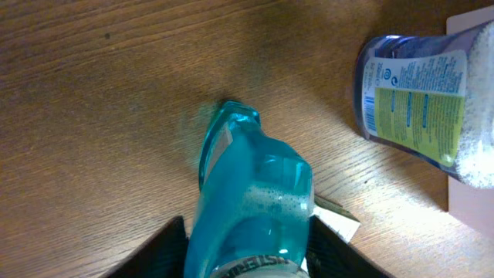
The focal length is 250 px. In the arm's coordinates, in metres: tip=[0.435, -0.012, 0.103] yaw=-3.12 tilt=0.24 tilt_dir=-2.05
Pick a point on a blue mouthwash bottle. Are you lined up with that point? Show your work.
Blue mouthwash bottle: pixel (249, 235)
Where the gripper would land: (231, 146)
Gap right in the picture ≈ -0.001 m
Gap up in the picture ≈ 0.010 m, ignoring height (the point only appears below the landing spot because of the viewpoint)
Picture right, in the arm's axes = (cos(yaw), sin(yaw)) = (cos(-3.12), sin(-3.12)) = (-1.000, -0.022)
Picture up, in the arm's axes = (-sin(yaw), cos(yaw)) = (0.022, -1.000)
Move = gap right × picture right + gap up × picture up = -0.001 × (-1.000, -0.022) + 0.010 × (0.022, -1.000) = (0.001, -0.010) m
Goal = tip + move = (0.435, -0.012) + (0.001, -0.010) = (0.436, -0.022) m
Distance to move = √(0.001² + (-0.010)²) = 0.010 m
Lined up (within 0.02 m)? 0.010 < 0.02, so yes
